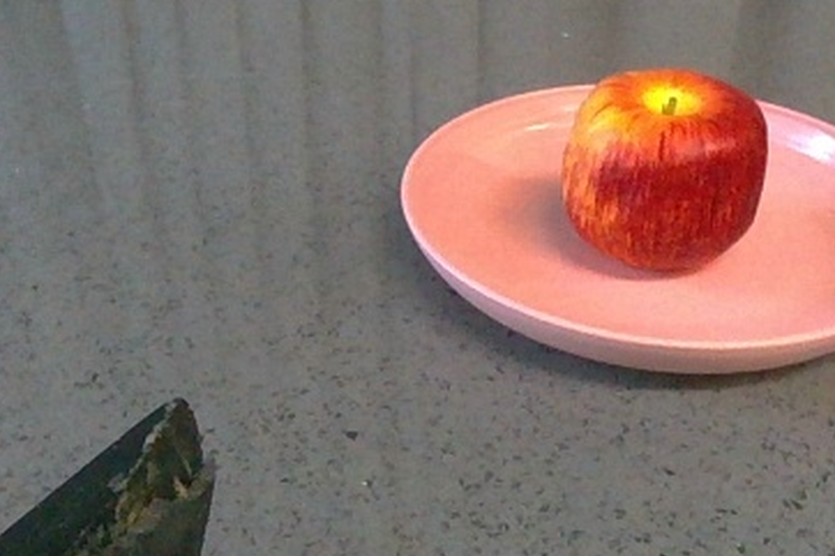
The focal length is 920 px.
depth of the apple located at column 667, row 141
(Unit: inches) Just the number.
11.6
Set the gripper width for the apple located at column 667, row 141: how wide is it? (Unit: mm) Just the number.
67
